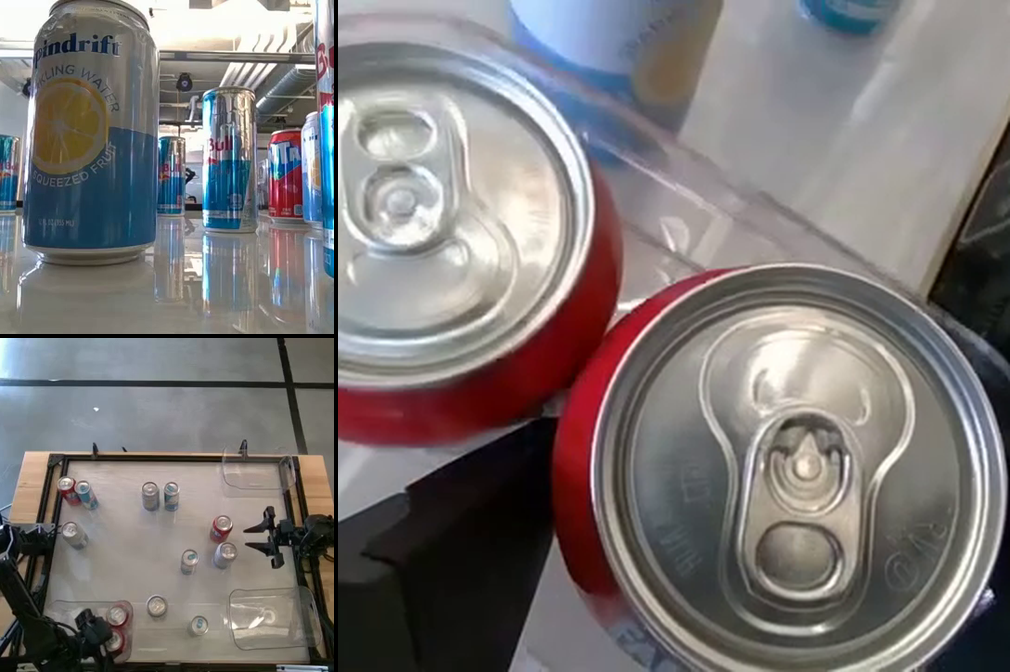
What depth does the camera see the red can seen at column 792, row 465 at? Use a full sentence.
From where the picture was taken, the red can seen at column 792, row 465 is about 7.4 cm away.
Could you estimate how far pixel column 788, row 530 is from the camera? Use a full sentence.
Seen from the camera, pixel column 788, row 530 lies at a depth of 7.3 cm.
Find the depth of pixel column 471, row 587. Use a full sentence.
Seen from the camera, pixel column 471, row 587 lies at a depth of 7.4 cm.
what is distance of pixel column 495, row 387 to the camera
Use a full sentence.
Pixel column 495, row 387 appears at a camera distance of 9.3 cm.
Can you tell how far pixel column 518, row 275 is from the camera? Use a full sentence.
Pixel column 518, row 275 lies at roughly 8.8 cm from the camera.
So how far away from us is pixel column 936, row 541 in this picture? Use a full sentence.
The distance from the camera to pixel column 936, row 541 is 7.4 cm.
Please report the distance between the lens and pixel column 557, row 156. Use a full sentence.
The camera is separated from pixel column 557, row 156 by 9.5 cm.
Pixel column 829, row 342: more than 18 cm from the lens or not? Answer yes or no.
no
